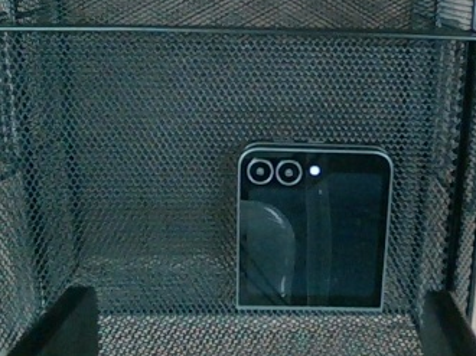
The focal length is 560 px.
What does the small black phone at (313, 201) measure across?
around 7.2 centimetres
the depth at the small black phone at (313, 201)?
around 26.3 centimetres
